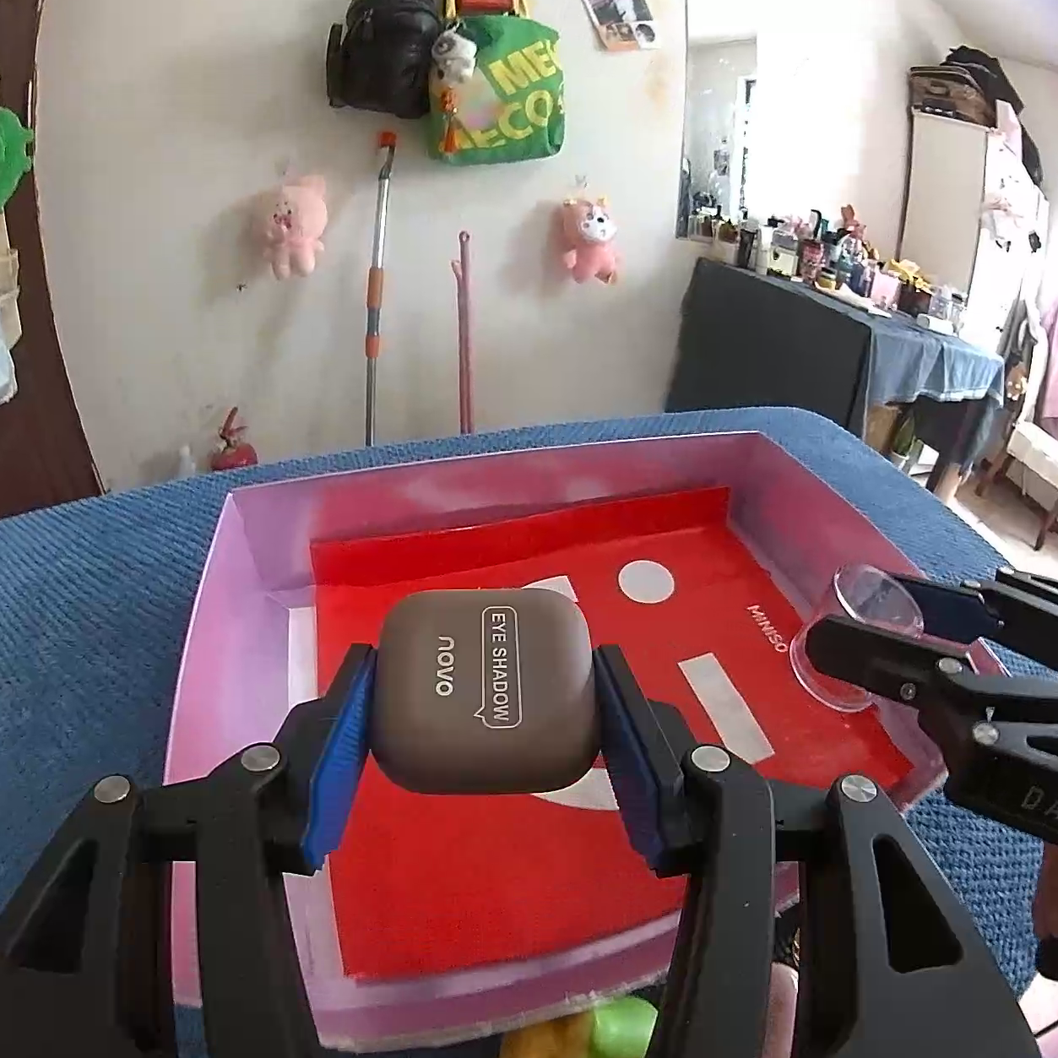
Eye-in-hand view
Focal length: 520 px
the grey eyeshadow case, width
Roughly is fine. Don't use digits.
forty-five millimetres
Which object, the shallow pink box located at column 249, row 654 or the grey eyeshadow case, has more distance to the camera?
the shallow pink box
